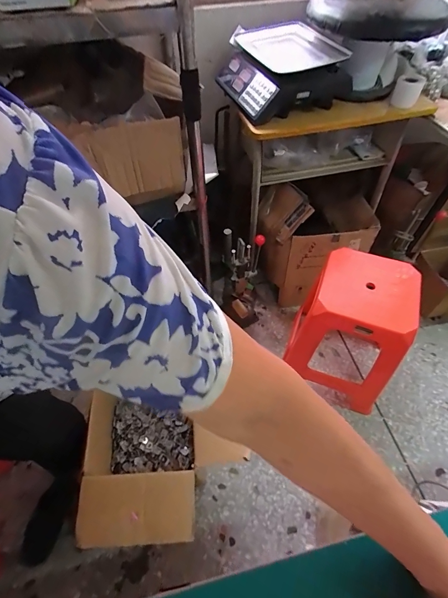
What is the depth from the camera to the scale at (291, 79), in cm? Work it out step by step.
Edges: (215, 79), (351, 80)
Physical size parallel to the image plane ≈ 41.1 cm
Size in the image = √((351 − 215)² + (80 − 79)²) = 136 px
Focal length ≈ 310 px
Distance = focal length × physical size / size in the image = 310 × 41.1 / 136 = 93.7 cm
